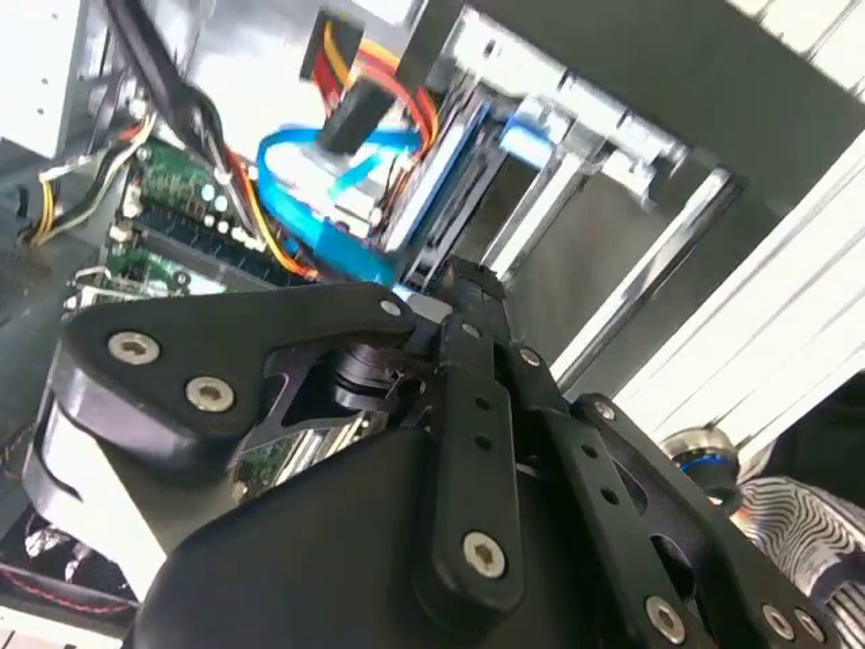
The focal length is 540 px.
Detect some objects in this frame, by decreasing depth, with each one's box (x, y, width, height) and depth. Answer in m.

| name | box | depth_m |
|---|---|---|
| green circuit board | [104, 246, 122, 51] | 0.364 |
| green circuit board | [139, 141, 96, 81] | 0.328 |
| red and yellow wire | [227, 150, 92, 129] | 0.315 |
| black cable | [53, 142, 77, 87] | 0.314 |
| black cable | [84, 74, 42, 83] | 0.244 |
| black cable | [103, 0, 105, 160] | 0.192 |
| blue ribbon cable | [257, 127, 163, 160] | 0.155 |

